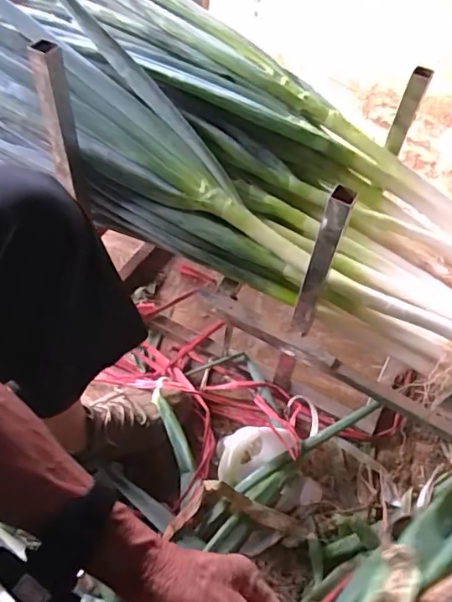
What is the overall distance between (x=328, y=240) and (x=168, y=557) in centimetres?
76.0

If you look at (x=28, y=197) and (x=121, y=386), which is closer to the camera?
(x=28, y=197)

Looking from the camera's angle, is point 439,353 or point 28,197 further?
point 439,353

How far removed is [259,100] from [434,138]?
815 millimetres

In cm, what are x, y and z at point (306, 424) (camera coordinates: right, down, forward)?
(13.5, 20.7, 84.6)

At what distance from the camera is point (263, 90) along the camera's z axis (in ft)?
2.495

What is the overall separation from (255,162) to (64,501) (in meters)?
0.522

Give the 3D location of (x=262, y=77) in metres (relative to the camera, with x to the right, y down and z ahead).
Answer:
(0.053, -0.317, 0.768)

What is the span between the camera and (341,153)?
75.6 cm

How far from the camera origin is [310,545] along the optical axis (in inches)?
27.84

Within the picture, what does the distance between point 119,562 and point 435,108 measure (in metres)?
1.446

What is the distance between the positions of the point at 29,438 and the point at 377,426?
60.5cm

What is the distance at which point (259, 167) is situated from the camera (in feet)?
2.399

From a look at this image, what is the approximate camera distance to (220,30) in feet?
2.586

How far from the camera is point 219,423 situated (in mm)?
838

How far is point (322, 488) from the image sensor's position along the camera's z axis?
779mm

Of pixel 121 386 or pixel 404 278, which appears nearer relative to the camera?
pixel 404 278

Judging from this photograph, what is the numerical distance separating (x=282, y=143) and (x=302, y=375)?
392mm

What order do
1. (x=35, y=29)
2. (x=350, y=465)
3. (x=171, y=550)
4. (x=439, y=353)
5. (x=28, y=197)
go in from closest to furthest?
1. (x=171, y=550)
2. (x=28, y=197)
3. (x=439, y=353)
4. (x=35, y=29)
5. (x=350, y=465)

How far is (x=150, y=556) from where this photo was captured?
1.204ft

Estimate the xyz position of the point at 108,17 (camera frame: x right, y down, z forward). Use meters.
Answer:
(-0.168, -0.405, 0.782)

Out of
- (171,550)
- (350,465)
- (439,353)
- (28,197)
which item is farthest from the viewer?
(350,465)

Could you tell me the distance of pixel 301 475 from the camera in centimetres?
76.2
